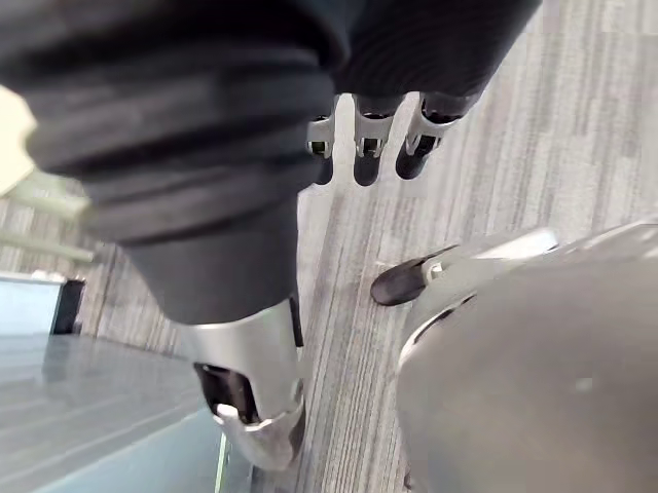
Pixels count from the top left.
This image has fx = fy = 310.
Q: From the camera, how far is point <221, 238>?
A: The depth is 1.8 in.
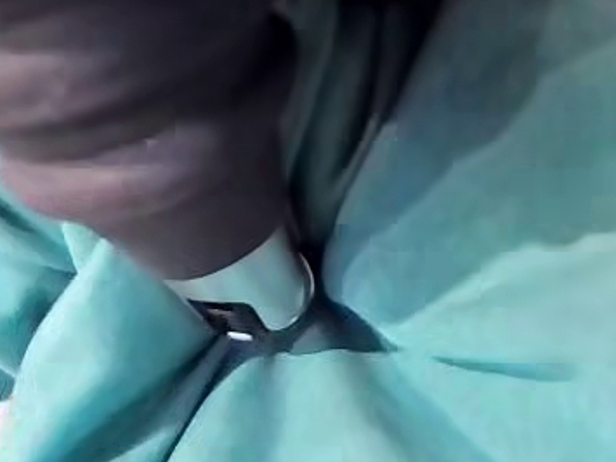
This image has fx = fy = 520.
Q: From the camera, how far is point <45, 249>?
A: The depth is 3.7 in.
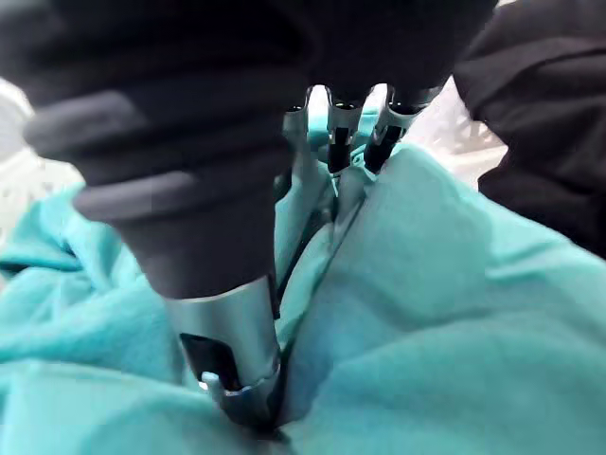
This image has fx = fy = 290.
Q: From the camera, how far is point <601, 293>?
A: The depth is 2.9 in.
